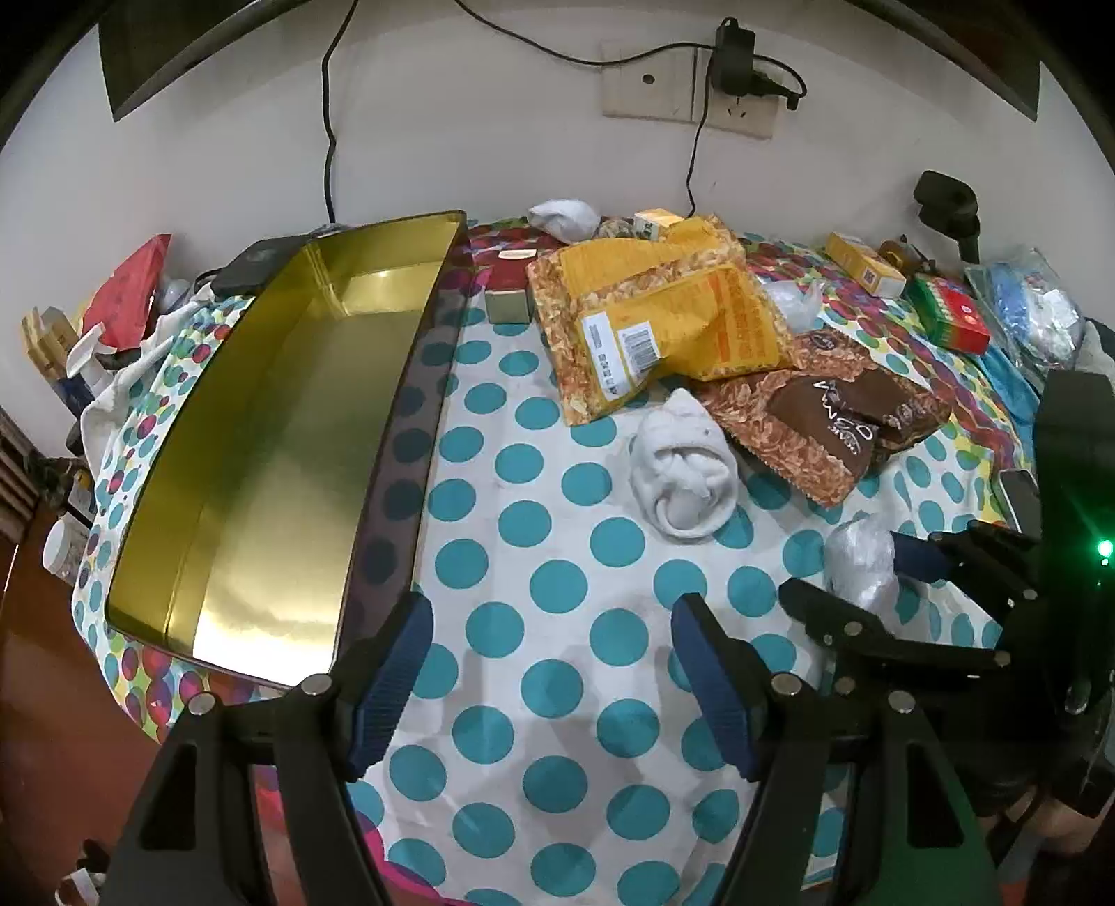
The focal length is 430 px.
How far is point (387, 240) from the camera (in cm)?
30.2
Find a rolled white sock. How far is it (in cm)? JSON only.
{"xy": [680, 473], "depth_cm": 17.3}
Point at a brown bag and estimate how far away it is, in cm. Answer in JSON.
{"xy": [830, 419], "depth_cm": 17.8}
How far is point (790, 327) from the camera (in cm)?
24.0
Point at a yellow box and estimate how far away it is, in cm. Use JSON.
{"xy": [865, 263], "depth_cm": 30.4}
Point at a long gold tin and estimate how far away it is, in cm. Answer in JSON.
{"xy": [280, 444], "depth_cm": 22.6}
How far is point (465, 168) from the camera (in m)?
0.348
